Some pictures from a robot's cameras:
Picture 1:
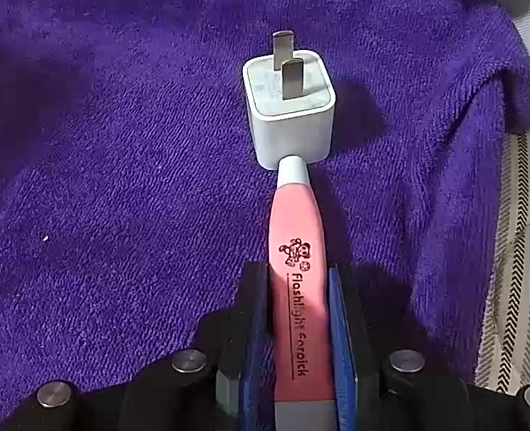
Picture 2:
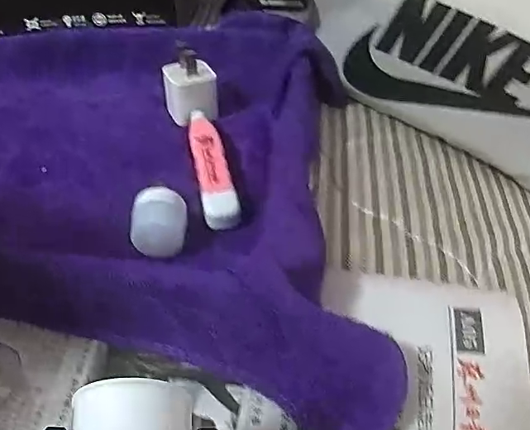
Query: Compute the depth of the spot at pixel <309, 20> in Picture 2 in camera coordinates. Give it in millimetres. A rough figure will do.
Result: About 295 mm from the camera.
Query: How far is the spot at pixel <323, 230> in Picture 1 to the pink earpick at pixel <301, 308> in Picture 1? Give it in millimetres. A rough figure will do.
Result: I'd say 31 mm.
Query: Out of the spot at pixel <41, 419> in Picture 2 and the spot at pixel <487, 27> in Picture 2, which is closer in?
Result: The spot at pixel <41, 419> in Picture 2.
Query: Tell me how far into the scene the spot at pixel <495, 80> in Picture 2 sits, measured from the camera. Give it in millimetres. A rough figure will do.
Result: 242 mm from the camera.
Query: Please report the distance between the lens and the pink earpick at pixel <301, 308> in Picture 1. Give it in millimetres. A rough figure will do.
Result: 116 mm or so.
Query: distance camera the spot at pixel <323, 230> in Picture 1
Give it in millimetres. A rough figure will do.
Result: Roughly 137 mm from the viewpoint.
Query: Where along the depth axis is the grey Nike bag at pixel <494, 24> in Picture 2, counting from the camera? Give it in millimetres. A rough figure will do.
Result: Approximately 228 mm.
